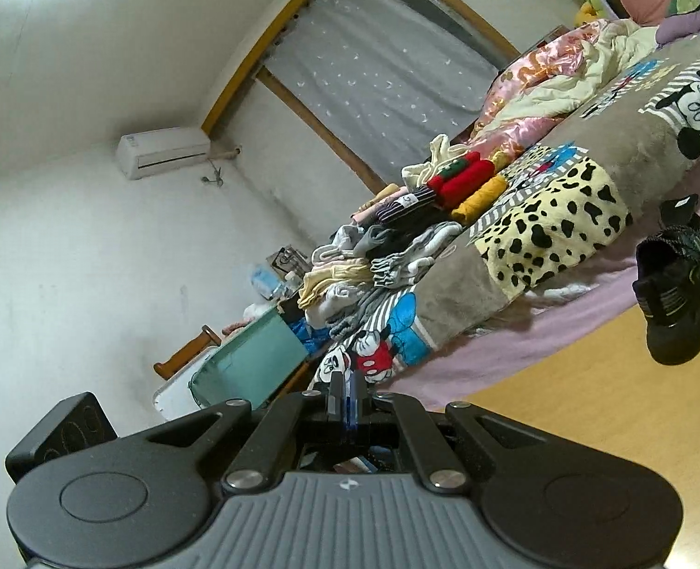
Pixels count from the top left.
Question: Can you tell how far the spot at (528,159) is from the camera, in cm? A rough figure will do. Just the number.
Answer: 94

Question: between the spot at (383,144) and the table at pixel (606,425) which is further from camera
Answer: spot at (383,144)

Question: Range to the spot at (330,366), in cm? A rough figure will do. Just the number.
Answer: 83

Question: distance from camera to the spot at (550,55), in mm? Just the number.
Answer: 1074

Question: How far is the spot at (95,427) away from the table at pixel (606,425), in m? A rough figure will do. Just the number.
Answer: 0.49

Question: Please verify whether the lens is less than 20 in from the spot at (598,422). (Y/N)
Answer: Y

